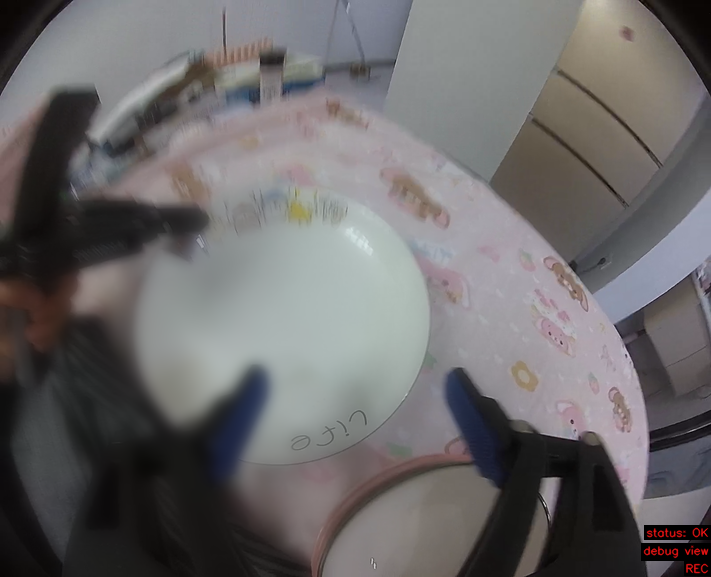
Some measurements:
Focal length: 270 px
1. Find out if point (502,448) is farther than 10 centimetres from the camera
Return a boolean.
false
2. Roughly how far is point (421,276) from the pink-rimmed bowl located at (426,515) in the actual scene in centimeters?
Just about 14.4 centimetres.
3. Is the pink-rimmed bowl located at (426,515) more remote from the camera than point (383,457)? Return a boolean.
false
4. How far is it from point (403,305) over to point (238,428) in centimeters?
roughly 13.7 centimetres
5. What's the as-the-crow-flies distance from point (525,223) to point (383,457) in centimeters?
roughly 34.2 centimetres
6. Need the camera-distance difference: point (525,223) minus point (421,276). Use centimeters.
Around 13.7 centimetres deeper.
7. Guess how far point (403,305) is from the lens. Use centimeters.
I'd estimate 18.8 centimetres.
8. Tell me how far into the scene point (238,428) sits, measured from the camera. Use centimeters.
Its depth is about 7.8 centimetres.
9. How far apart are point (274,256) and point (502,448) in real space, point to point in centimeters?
About 20.1 centimetres apart.
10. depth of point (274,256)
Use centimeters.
I'd say 21.3 centimetres.
